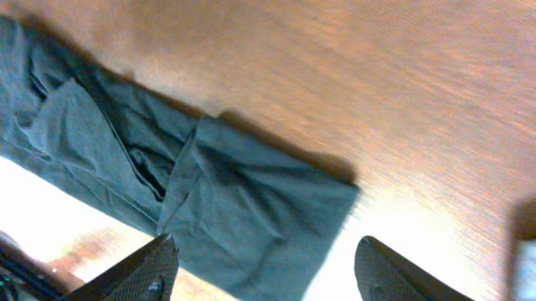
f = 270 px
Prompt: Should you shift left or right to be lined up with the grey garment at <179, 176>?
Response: left

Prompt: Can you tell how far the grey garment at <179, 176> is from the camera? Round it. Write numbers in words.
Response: thirteen inches

